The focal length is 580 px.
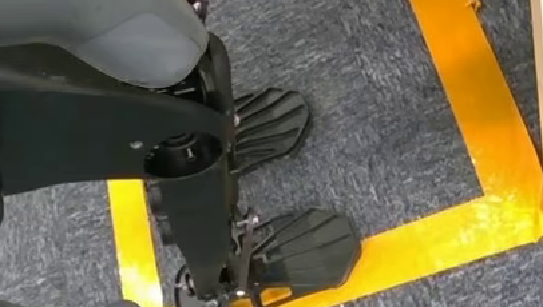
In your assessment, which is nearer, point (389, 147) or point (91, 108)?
point (91, 108)

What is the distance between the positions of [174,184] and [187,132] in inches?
2.43

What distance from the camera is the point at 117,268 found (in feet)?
2.733

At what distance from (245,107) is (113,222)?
0.906 feet

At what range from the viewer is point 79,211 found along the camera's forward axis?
35.41 inches

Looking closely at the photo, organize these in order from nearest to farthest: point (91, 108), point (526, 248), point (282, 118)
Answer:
point (91, 108) → point (526, 248) → point (282, 118)

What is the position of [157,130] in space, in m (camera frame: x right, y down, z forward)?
(-0.062, -0.012, 0.307)

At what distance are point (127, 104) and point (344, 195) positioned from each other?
0.470 m

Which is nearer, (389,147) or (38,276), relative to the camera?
(389,147)

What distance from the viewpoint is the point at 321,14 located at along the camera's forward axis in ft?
2.676

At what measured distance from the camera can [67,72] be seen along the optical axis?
0.254 meters

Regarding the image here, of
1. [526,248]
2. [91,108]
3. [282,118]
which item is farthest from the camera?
[282,118]

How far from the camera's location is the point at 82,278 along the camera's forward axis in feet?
2.809

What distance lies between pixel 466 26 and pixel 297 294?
37.7cm

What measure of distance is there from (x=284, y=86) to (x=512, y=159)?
11.89 inches

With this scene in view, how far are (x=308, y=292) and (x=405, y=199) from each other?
0.157 metres

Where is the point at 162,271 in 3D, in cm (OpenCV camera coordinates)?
(-15.5, 16.8, 79.6)

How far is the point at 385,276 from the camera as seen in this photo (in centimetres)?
66.2

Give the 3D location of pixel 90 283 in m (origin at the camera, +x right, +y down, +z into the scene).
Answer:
(-0.277, 0.199, 0.846)

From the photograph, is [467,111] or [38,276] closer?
[467,111]

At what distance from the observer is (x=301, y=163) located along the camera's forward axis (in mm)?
753

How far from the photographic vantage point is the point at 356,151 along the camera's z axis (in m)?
0.727

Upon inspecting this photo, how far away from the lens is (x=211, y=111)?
0.320 meters
